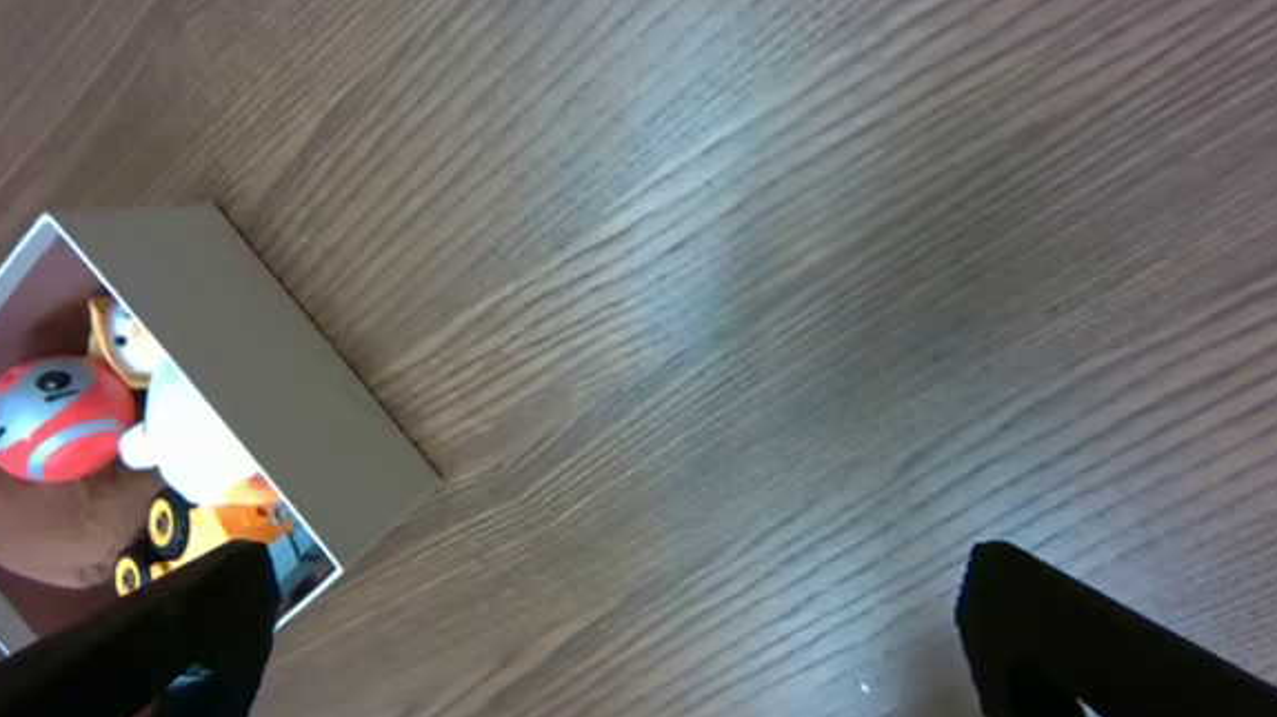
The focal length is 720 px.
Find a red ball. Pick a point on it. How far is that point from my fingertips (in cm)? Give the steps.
Where the fingertips would meet: pixel (605, 583), depth ≈ 9.5 cm
Red ball: pixel (58, 413), depth ≈ 32.3 cm
Ahead = object depth − fingertip depth = 32.3 − 9.5 = 22.8 cm
Right of the fingertips ≈ -24.7 cm
Down from the fingertips ≈ 0.8 cm
Total distance = √(ahead² + right² + down²) = √(22.8² + (-24.7)² + 0.8²) = 33.6 cm
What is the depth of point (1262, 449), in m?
0.282
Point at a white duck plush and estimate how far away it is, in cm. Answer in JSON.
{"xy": [181, 442], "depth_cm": 32.6}
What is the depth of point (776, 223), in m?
0.311
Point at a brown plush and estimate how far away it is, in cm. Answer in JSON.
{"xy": [52, 531], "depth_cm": 34.8}
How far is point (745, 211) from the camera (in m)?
0.313
